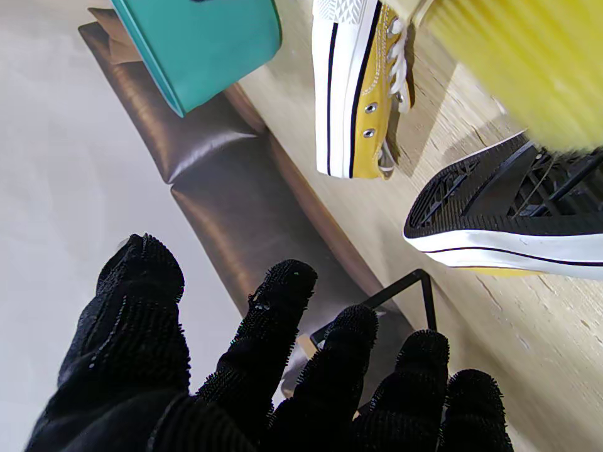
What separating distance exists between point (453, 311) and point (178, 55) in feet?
1.320

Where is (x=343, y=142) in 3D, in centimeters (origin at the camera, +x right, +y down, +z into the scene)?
(3.4, -6.7, 28.5)

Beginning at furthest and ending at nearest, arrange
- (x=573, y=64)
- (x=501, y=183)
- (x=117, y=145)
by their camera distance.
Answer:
(x=117, y=145) → (x=501, y=183) → (x=573, y=64)

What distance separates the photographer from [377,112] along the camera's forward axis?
10.18 inches

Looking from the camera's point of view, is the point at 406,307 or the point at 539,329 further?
the point at 406,307

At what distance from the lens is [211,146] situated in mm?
675

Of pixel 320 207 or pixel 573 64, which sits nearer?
pixel 573 64

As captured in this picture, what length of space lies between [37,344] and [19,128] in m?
0.421

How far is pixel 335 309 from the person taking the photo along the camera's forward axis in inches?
21.61

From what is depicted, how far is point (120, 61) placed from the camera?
717 mm

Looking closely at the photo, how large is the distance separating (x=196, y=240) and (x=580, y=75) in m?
0.587

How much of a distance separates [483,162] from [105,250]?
1.964 feet

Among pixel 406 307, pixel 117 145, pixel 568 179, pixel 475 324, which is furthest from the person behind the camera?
pixel 117 145

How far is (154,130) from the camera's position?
0.678 m

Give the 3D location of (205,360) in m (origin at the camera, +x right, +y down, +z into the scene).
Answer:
(-0.156, 0.217, 0.537)

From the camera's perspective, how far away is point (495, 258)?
158 millimetres

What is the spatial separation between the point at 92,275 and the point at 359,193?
466 mm

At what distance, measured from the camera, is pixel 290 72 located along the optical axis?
1.479 feet

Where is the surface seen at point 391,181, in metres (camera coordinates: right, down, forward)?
(0.092, -0.046, 0.364)

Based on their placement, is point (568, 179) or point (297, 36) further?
point (297, 36)

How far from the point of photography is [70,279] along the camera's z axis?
1.831 feet

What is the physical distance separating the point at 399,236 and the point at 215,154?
1.346ft

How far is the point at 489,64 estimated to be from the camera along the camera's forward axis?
0.099 meters
